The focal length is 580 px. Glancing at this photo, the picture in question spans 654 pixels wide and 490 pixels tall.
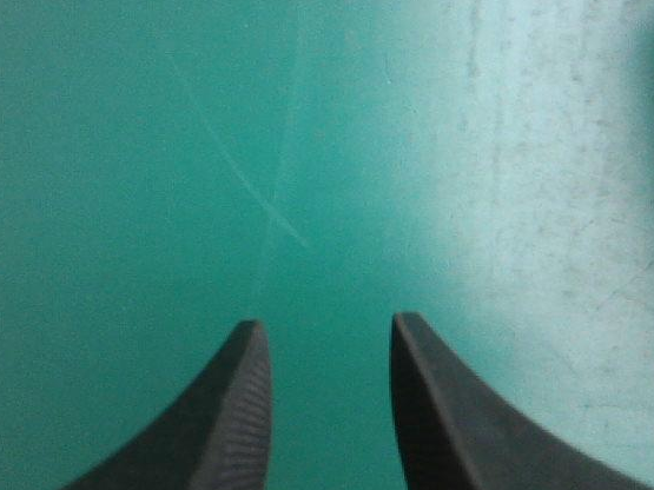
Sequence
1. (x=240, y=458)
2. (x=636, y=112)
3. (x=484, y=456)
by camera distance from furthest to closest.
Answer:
(x=636, y=112)
(x=240, y=458)
(x=484, y=456)

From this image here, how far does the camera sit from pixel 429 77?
0.716 feet

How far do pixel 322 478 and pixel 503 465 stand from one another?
0.542ft

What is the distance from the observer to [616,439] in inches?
8.13

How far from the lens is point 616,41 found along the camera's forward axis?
8.23 inches

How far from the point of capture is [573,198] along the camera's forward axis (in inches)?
8.26

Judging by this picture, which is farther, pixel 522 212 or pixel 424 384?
pixel 522 212

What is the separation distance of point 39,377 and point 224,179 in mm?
109

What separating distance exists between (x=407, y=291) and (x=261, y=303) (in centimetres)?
5.6

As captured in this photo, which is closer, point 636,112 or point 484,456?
point 484,456

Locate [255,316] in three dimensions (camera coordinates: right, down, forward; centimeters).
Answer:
(-2.8, 2.7, 22.6)

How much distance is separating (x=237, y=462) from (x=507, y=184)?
0.157 metres

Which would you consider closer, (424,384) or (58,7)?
(424,384)

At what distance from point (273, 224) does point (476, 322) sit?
84mm

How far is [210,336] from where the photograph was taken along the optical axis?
22.8cm

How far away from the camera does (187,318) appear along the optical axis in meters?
0.230

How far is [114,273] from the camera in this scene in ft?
0.771

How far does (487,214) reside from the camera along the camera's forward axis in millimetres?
214

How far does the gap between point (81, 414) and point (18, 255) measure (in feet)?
0.228

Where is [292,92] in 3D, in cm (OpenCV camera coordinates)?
(-1.3, -6.0, 22.6)

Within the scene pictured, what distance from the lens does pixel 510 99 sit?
21.3 centimetres

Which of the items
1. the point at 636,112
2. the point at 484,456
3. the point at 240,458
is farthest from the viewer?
the point at 636,112

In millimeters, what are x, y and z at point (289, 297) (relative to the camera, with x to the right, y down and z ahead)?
(-14, 20, 224)
